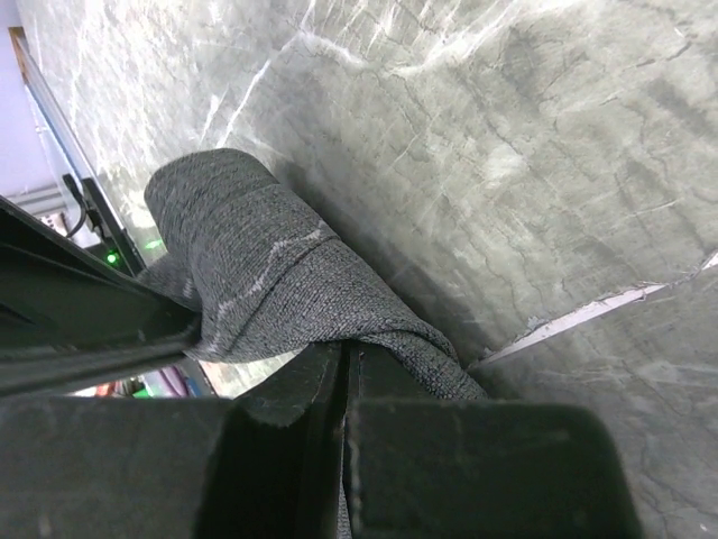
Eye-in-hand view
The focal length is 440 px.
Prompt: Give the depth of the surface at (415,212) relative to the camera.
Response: About 4.9 inches

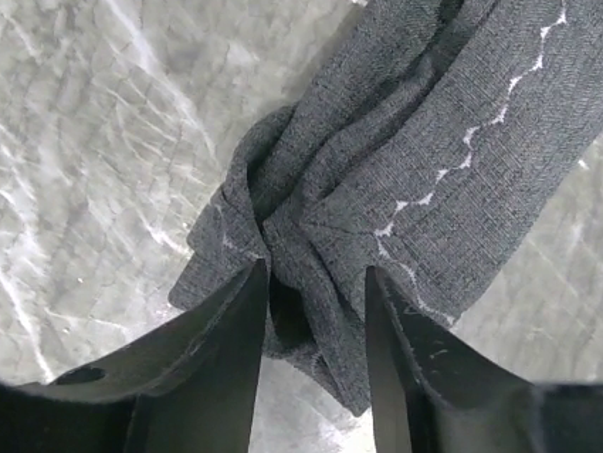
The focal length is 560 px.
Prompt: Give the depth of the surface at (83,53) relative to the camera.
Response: About 7.8 inches

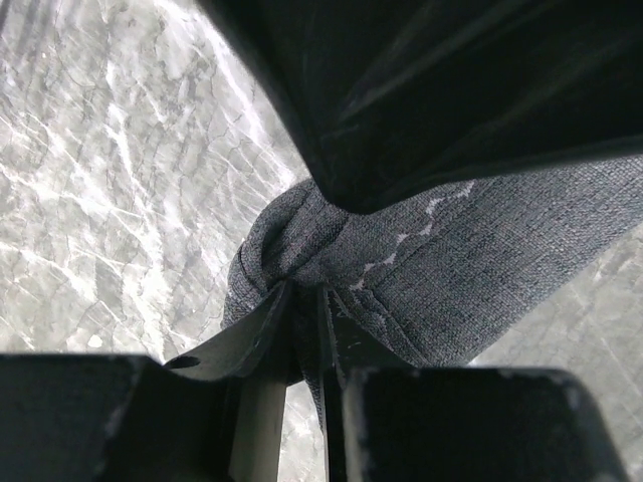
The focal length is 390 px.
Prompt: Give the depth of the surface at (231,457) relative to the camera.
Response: About 2.6 inches

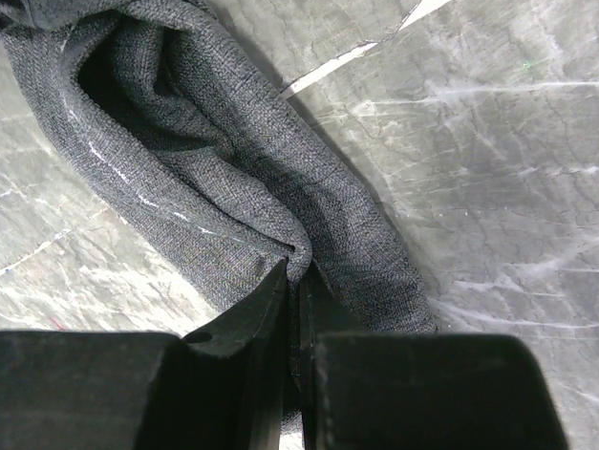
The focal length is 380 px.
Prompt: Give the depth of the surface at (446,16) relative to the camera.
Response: About 3.9 inches

